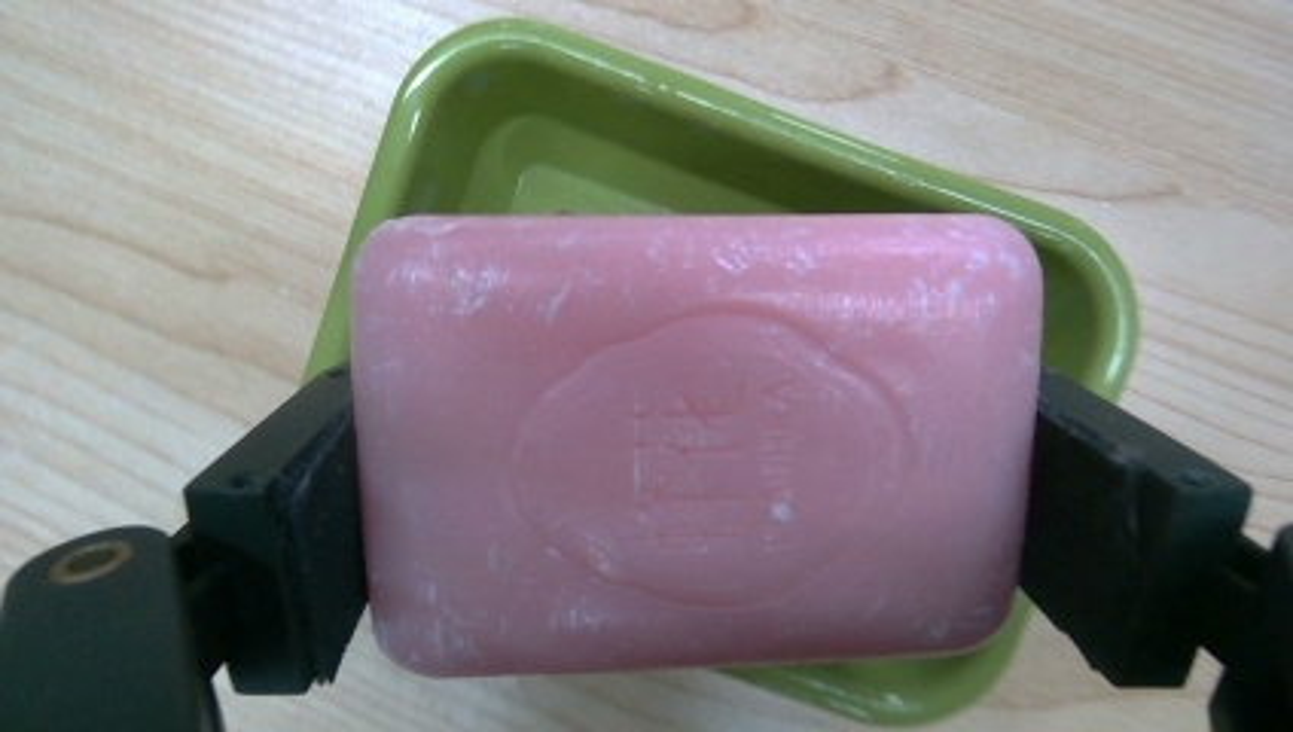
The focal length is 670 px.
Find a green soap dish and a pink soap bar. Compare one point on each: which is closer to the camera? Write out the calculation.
Green soap dish: at (544, 126), depth: about 11.8 cm
Pink soap bar: at (693, 410), depth: about 6.5 cm
Depths: 6.5 < 11.8
Closer: pink soap bar
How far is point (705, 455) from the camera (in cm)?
6.6
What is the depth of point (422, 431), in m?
0.065
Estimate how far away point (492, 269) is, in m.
0.062
